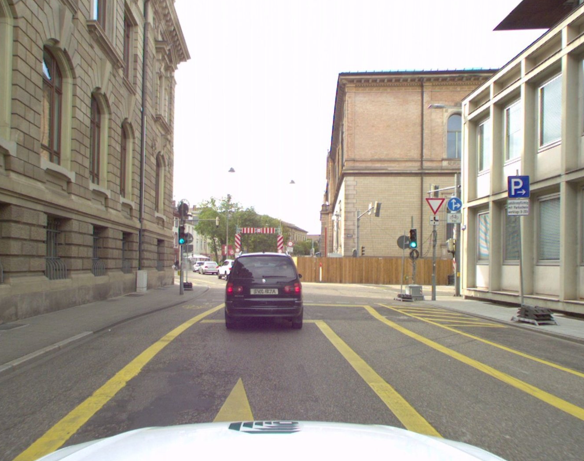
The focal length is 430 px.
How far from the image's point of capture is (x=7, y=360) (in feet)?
19.3

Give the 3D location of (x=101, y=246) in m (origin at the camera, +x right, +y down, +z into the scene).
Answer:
(-7.34, 0.62, 15.69)

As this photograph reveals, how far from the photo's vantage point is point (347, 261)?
109 feet

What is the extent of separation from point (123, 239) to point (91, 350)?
12.8 metres

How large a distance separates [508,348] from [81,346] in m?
7.72

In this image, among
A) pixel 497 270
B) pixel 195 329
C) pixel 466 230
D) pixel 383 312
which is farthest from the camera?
pixel 466 230

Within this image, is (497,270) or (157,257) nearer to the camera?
(497,270)

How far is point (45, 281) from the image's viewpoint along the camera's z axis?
10689 mm

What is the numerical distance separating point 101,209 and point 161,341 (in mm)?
9170

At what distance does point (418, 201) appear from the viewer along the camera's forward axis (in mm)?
38530

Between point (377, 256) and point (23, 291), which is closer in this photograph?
point (23, 291)

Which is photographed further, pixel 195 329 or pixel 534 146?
pixel 534 146

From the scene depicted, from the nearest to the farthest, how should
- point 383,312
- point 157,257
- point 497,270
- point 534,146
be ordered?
point 383,312
point 534,146
point 497,270
point 157,257

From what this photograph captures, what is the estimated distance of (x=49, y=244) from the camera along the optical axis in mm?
12128

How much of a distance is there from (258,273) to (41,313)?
6.06m

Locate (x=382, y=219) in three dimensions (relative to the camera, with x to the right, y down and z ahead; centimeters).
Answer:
(775, -81, 3869)

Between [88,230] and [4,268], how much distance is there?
4653 millimetres

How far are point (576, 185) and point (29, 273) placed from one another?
1527cm

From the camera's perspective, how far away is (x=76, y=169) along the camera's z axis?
13061 millimetres

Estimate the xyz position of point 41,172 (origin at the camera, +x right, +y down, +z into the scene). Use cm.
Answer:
(-661, -149, 1078)

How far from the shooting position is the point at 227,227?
64863 millimetres

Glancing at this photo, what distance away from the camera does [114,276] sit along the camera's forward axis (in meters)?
16.1

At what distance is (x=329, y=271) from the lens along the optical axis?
33385 millimetres
